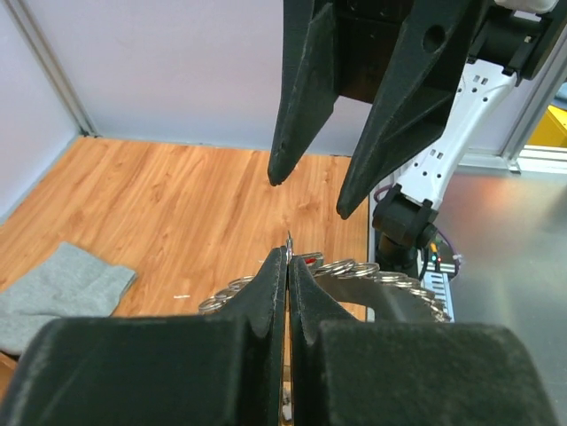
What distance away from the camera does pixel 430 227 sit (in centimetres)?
48.0

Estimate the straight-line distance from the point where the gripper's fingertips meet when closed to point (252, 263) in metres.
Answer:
0.458

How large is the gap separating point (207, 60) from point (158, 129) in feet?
0.807

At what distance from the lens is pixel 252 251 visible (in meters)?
0.614

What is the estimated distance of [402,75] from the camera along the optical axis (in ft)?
0.454

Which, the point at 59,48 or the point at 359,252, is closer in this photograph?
the point at 359,252

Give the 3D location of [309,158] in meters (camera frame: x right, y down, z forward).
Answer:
(0.046, -0.128, 0.771)

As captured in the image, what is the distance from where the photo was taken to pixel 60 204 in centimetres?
70.1

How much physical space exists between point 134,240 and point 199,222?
0.123m

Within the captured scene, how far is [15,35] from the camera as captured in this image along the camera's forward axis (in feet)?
2.265

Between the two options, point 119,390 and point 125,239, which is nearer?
point 119,390

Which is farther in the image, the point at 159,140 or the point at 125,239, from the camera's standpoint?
the point at 159,140

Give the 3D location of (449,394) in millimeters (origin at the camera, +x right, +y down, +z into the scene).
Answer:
(14, 16, 30)

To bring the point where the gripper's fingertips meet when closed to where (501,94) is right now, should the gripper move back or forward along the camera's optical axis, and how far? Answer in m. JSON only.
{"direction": "forward", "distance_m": 0.280}

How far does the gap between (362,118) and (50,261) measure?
2.176 ft

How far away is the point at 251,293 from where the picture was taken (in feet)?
0.314

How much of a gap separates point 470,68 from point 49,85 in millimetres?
860

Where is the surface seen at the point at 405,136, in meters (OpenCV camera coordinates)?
(0.059, -0.041, 0.176)

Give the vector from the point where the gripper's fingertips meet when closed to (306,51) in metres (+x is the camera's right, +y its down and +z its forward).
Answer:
(0.009, -0.092, 0.006)

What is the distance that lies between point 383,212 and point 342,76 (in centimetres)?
32.4

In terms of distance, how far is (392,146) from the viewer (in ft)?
0.555

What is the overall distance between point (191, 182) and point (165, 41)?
0.946 feet

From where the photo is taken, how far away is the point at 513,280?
0.562 metres

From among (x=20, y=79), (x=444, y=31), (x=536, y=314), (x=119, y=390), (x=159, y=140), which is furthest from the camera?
(x=159, y=140)

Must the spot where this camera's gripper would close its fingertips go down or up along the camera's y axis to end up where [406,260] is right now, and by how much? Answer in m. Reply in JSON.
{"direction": "down", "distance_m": 0.053}

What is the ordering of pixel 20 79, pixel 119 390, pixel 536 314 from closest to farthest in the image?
pixel 119 390, pixel 536 314, pixel 20 79

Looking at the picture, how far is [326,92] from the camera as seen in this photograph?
186 mm
